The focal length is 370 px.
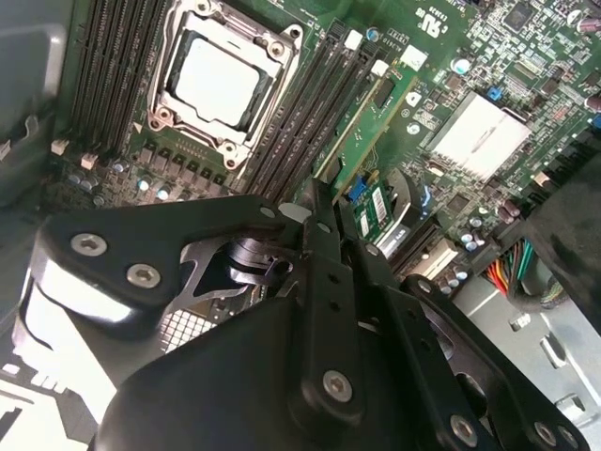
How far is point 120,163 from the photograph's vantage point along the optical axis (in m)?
0.261

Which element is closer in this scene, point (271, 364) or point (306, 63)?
point (271, 364)

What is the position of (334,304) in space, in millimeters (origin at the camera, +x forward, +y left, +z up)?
(86, -8, -19)

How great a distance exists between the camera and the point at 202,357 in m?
0.067

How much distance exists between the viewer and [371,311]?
104mm

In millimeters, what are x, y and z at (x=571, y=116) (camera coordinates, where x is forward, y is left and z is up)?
(228, -169, 65)

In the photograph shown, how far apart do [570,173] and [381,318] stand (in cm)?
20.8

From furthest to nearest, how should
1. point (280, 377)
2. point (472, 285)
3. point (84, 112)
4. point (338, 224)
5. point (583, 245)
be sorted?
point (472, 285) → point (84, 112) → point (583, 245) → point (338, 224) → point (280, 377)

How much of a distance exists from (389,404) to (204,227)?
0.195 ft

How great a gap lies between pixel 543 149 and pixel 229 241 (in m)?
0.228

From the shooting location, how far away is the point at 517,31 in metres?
0.204

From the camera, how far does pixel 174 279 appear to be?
0.077m

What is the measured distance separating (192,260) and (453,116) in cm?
19.6

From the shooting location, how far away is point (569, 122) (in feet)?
0.754

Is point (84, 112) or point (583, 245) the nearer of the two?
point (583, 245)

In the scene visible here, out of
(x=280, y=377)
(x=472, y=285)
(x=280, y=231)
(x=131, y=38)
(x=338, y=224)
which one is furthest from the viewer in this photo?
(x=472, y=285)

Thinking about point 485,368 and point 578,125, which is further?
point 578,125

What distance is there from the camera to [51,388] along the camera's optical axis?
197 millimetres

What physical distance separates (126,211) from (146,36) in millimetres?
177

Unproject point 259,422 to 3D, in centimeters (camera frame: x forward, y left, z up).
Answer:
(6.1, 0.6, -3.3)

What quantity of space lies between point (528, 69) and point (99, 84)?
0.261 meters

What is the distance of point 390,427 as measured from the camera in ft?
0.226

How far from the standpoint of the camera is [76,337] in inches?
2.73
